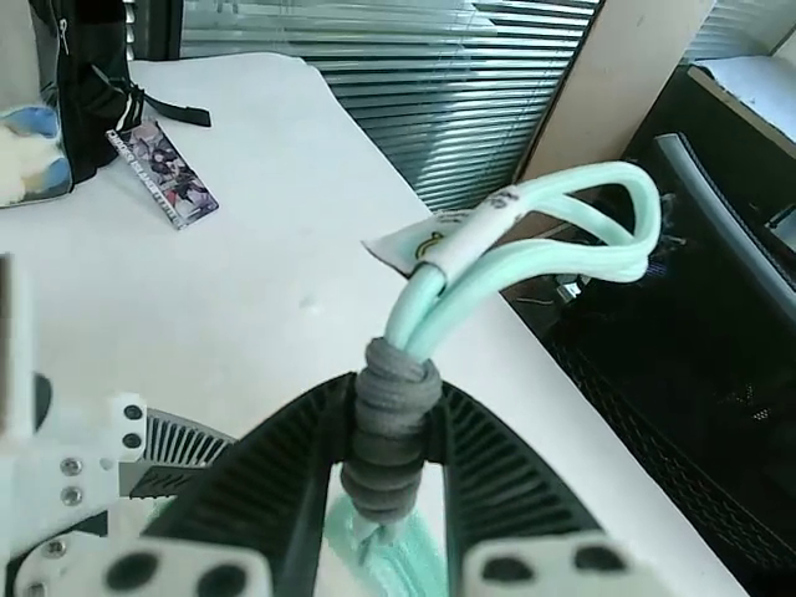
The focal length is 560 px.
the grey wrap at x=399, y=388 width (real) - 1.6 centimeters
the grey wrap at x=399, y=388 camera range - 12.3 centimeters
